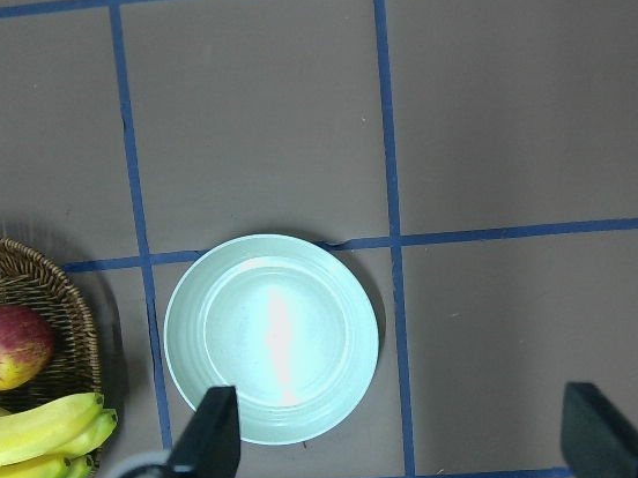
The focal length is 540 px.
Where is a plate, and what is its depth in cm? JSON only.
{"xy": [271, 335], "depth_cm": 51.3}
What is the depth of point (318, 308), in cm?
50.6
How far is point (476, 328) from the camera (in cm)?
50.8
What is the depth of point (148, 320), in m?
0.522
